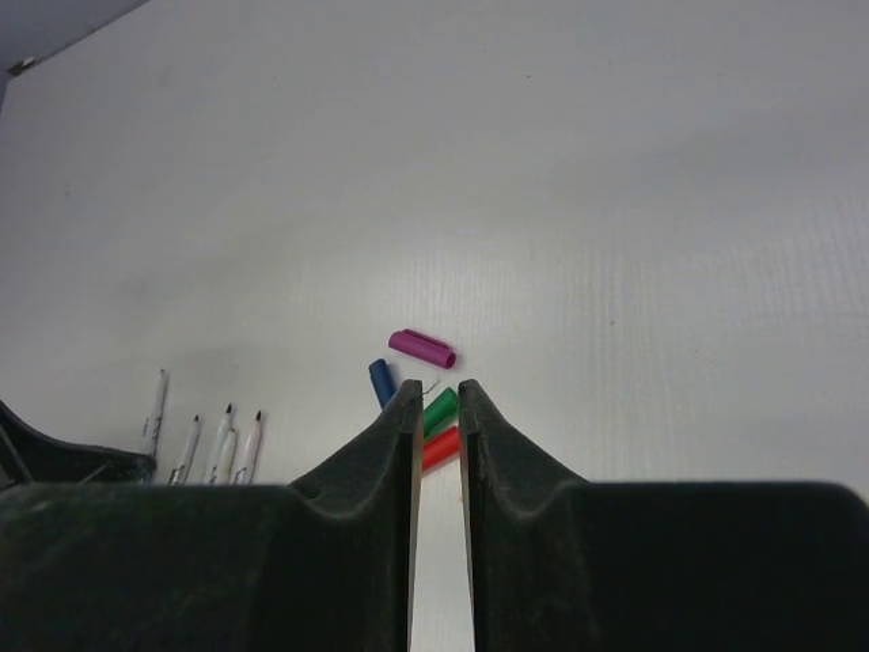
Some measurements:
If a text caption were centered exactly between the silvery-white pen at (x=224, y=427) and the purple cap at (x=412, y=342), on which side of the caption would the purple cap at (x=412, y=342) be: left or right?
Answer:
right
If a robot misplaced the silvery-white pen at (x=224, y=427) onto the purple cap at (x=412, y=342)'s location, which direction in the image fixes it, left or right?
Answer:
left
